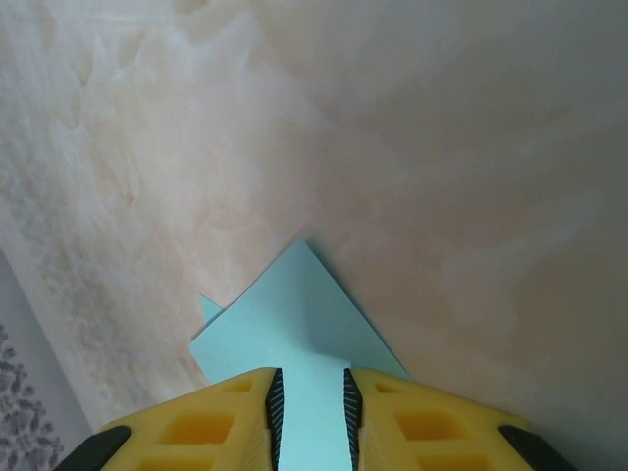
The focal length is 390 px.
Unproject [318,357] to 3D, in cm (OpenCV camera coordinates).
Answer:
(0.1, 3.0, 9.9)

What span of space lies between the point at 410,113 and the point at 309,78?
0.022 metres

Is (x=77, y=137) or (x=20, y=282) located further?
(x=20, y=282)

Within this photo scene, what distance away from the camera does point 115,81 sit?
123 mm

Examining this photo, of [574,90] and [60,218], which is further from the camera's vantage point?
[60,218]

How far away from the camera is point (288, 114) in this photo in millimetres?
78

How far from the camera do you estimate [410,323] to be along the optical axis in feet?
0.247

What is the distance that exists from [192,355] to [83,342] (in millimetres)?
234

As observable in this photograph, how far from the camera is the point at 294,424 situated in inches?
4.77

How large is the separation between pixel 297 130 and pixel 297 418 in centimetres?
8.7

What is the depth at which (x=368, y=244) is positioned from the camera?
76 mm

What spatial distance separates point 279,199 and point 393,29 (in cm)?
4.3

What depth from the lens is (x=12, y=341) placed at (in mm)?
524

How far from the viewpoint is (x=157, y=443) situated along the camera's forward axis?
0.060m

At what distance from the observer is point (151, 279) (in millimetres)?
162

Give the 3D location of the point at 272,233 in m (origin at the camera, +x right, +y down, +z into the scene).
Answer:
(-0.010, -0.002, 0.095)

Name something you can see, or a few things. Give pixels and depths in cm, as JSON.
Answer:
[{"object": "paper", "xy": [295, 314], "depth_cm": 9.9}]
